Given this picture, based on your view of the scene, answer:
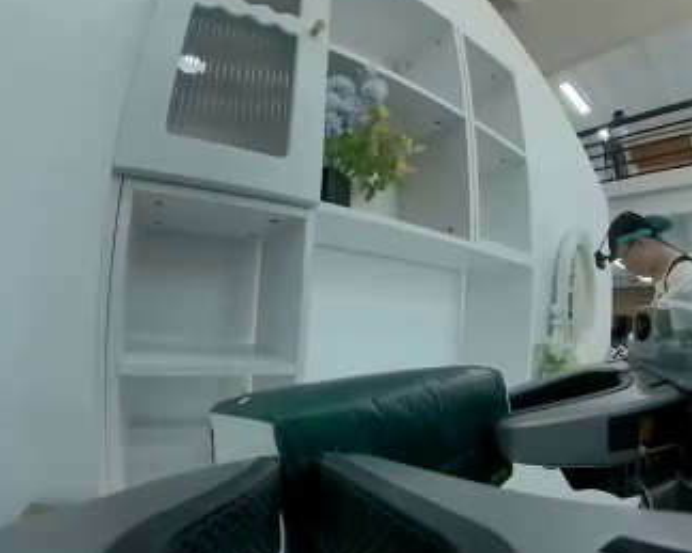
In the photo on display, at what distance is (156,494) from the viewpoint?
68mm

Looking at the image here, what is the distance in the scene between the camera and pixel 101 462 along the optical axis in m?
0.31

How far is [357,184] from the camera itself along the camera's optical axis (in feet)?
2.43

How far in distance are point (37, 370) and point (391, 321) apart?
840 mm

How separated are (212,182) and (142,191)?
9.7 cm

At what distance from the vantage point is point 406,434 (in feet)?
0.42

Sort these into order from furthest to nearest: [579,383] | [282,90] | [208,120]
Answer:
[282,90], [208,120], [579,383]

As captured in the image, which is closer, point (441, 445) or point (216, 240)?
point (441, 445)

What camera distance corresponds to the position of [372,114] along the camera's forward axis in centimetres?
66.3

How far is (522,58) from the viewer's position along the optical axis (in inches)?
60.52

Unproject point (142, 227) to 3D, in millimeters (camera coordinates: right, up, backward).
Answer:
(-393, 104, -551)

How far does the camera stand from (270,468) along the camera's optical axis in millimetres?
94

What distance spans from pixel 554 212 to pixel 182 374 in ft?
5.68

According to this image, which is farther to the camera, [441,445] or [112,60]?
[112,60]

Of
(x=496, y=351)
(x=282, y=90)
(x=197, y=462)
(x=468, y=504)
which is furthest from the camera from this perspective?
(x=496, y=351)

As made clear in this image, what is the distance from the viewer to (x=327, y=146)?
603 millimetres

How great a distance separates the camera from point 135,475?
0.50 meters

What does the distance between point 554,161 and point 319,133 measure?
1608 mm

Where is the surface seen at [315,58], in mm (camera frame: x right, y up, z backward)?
(-42, 379, -508)

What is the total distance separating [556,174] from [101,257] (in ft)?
6.36

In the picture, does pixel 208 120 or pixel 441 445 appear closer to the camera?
pixel 441 445

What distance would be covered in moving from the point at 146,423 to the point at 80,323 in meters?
0.24

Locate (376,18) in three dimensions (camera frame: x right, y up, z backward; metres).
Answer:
(0.105, 0.691, -0.760)
